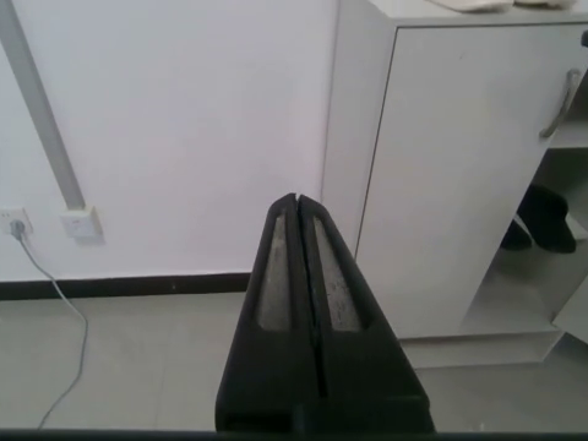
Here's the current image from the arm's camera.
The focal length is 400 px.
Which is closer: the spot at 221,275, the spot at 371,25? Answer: spot at 371,25
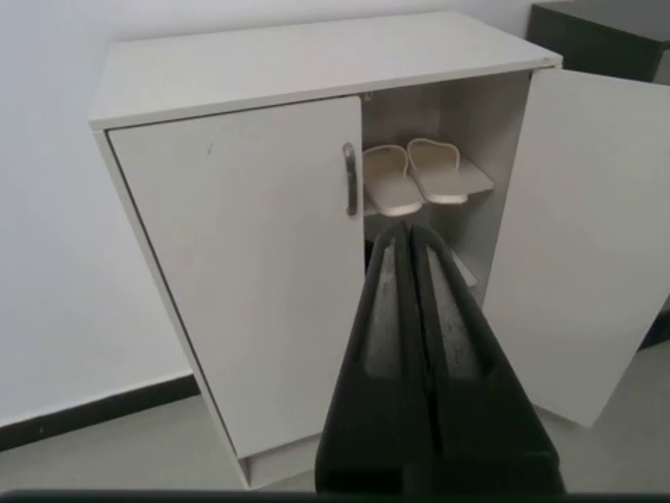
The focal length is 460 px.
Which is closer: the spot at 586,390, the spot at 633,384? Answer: spot at 586,390
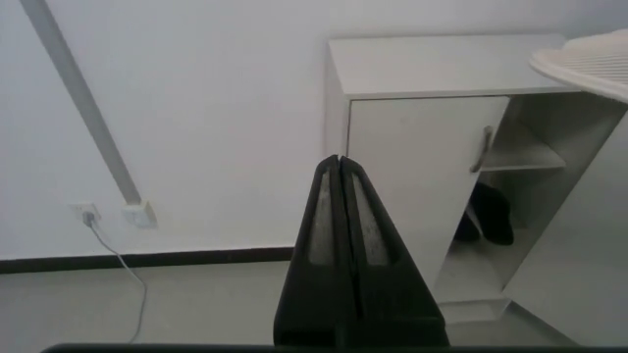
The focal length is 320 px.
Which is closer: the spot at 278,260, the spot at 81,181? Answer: spot at 81,181
